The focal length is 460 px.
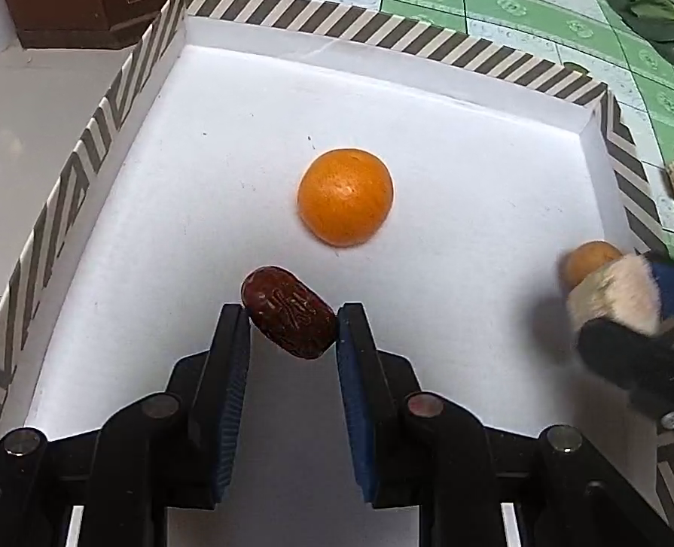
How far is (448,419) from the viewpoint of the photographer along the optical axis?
82mm

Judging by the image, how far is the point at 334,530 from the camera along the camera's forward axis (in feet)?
0.427

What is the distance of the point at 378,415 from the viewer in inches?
3.32

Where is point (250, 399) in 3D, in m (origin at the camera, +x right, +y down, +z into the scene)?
(-0.027, 0.041, 0.144)

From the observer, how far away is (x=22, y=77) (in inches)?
46.08

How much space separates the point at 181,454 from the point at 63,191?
0.308 ft

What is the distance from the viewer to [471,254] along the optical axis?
0.181 meters

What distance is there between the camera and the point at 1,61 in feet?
3.923

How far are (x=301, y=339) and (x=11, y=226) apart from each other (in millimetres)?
1163

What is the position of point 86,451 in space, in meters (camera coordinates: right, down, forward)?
(-0.045, 0.036, 0.074)

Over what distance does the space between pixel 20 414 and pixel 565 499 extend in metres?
0.145

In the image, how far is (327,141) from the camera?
0.193 meters

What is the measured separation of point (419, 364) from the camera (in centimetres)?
15.8

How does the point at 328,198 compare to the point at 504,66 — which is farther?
the point at 504,66

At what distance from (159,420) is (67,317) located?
0.086 m

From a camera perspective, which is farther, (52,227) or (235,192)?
(235,192)

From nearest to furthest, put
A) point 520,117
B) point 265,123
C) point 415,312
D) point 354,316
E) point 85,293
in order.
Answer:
point 354,316 → point 85,293 → point 415,312 → point 265,123 → point 520,117

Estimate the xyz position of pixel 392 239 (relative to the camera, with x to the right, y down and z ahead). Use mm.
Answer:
(21, -13, 178)

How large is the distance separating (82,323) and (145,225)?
44 mm

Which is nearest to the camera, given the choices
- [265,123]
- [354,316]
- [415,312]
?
[354,316]

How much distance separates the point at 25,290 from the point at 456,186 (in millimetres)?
169

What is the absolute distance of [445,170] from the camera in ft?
0.646

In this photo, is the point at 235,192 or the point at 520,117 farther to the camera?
the point at 520,117
